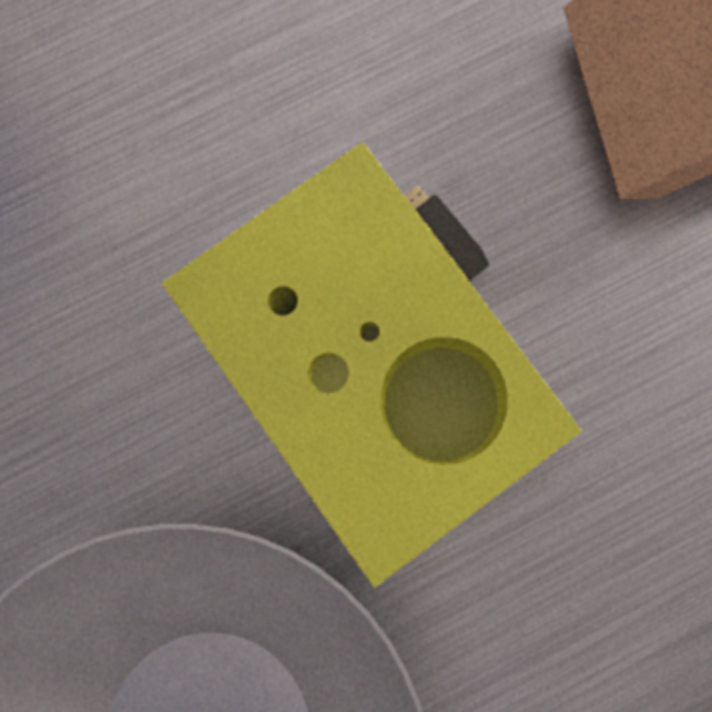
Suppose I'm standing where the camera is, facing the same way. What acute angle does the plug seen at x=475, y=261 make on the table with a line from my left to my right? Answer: around 52 degrees
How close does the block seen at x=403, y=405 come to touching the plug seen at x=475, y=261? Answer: around 4 mm
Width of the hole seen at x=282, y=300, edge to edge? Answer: around 10 mm
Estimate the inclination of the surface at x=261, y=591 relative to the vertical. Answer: around 45 degrees
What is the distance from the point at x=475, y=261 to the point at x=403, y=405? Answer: around 62 mm
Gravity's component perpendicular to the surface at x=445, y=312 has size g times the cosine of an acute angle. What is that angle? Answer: around 0 degrees
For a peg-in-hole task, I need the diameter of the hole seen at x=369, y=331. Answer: around 7 mm
